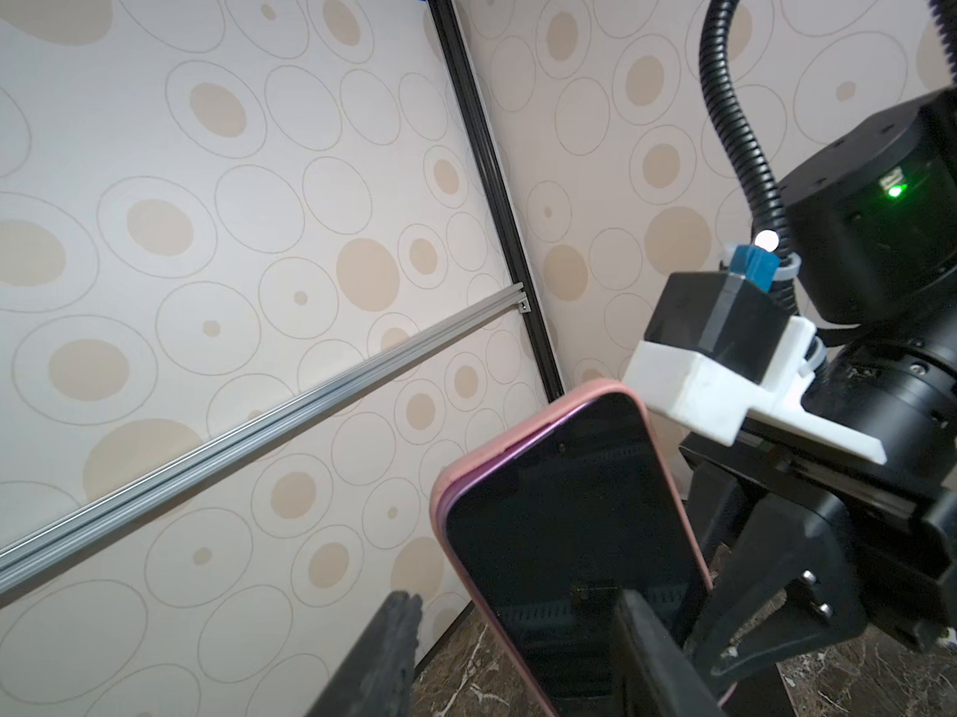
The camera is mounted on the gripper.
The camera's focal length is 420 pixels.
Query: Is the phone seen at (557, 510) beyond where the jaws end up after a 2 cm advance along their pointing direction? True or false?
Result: True
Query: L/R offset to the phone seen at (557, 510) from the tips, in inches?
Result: right: 0.6
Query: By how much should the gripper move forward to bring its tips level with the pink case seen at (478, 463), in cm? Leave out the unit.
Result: 3.8
